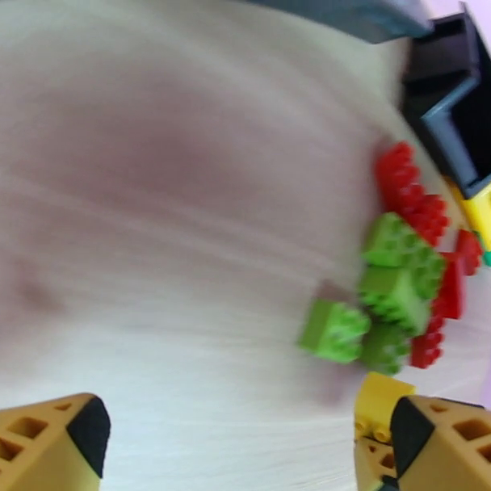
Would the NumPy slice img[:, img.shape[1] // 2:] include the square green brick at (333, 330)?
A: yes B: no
A
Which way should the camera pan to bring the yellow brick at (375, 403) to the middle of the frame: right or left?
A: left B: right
B
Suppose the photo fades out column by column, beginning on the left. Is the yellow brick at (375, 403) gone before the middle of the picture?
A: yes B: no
B
